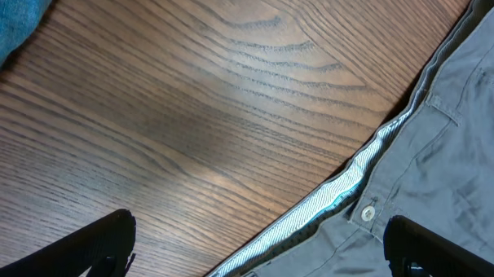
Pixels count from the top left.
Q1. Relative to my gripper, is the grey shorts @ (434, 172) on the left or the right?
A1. right

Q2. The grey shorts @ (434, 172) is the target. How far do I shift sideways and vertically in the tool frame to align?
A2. right 0.179 m and down 0.085 m

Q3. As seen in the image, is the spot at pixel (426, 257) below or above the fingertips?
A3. below

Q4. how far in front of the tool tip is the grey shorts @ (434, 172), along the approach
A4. 0.155 m

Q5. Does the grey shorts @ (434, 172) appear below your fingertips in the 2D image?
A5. no

